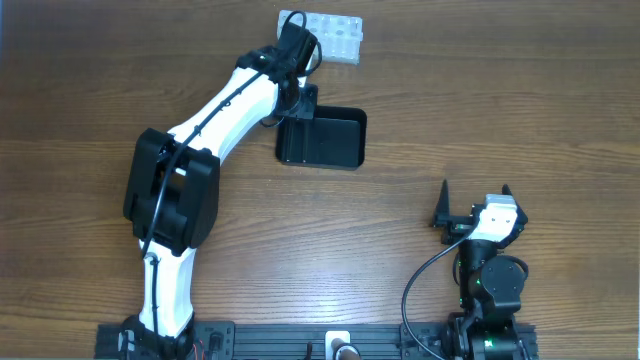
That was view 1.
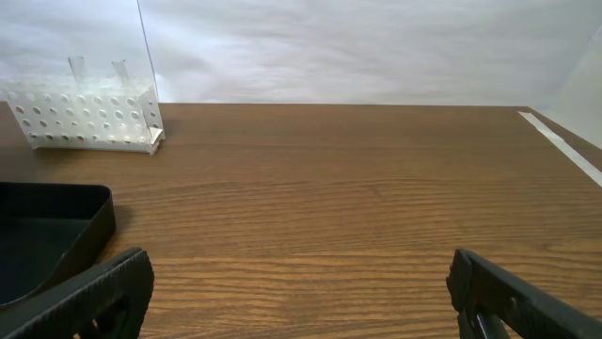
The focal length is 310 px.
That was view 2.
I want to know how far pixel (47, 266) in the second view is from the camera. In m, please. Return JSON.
{"estimate_m": 0.28}
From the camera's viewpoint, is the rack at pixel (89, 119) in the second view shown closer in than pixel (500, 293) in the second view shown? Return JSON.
{"estimate": false}
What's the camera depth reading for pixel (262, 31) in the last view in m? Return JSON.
{"estimate_m": 0.54}
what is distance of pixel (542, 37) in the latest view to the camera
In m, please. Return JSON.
{"estimate_m": 0.58}
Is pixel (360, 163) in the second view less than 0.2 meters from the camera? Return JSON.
{"estimate": false}
